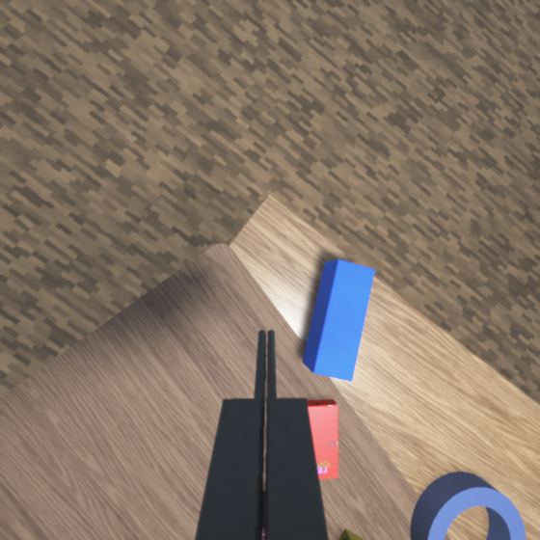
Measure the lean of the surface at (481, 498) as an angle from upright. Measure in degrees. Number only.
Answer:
90
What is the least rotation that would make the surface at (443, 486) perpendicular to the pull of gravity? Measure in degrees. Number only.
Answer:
90
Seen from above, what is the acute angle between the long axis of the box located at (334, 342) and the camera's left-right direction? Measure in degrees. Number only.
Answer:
76
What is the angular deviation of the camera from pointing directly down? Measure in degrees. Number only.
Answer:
9
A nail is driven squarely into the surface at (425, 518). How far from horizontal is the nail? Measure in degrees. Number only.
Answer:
0
